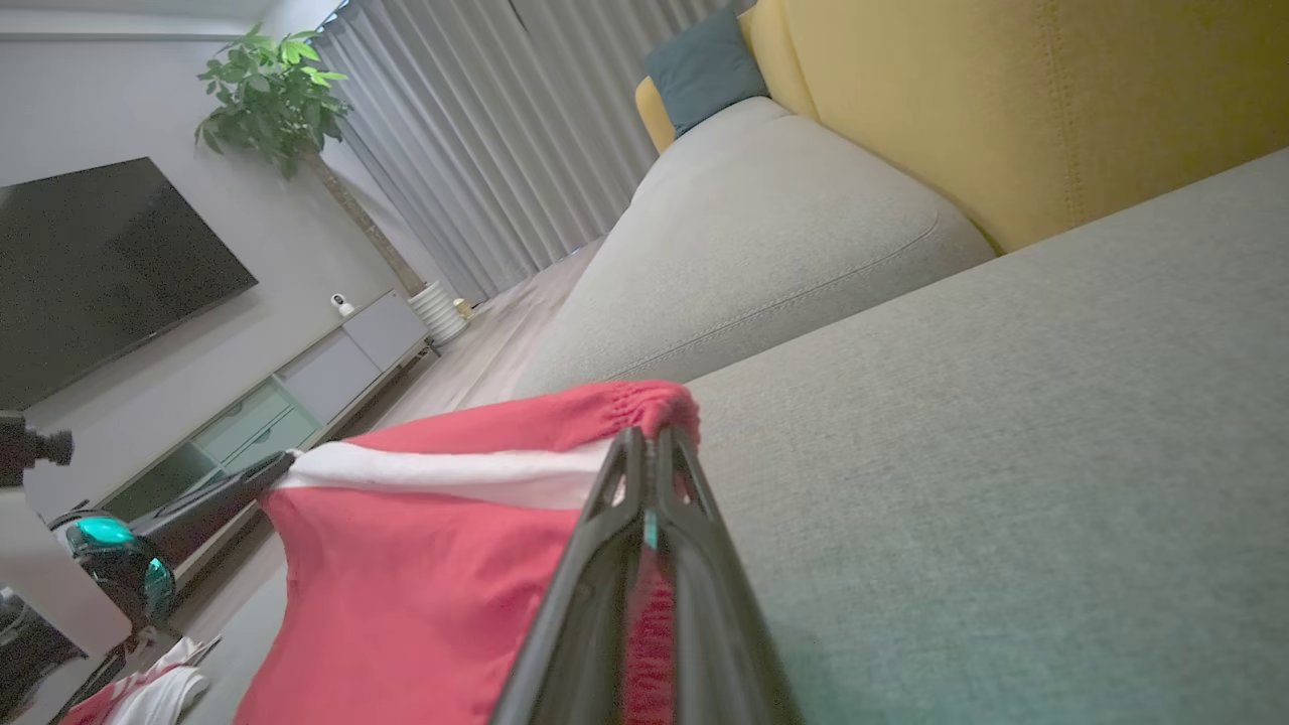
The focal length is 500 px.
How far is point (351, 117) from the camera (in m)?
3.396
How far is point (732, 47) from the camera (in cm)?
219.2
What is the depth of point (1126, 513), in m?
0.127
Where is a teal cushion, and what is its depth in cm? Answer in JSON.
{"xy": [705, 69], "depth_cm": 222.0}
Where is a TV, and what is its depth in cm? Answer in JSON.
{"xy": [102, 271], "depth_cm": 191.1}
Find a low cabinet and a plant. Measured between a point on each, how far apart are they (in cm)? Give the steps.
Low cabinet: pixel (302, 393), depth ~ 222.5 cm
Plant: pixel (271, 91), depth ~ 264.3 cm
Difference across the image ~ 175.6 cm
Depth difference = 264.3 - 222.5 = 41.8 cm
Straight-line distance = sqrt(difference across the image**2 + depth difference**2) = sqrt(175.6**2 + 41.8**2) = 180.5 cm
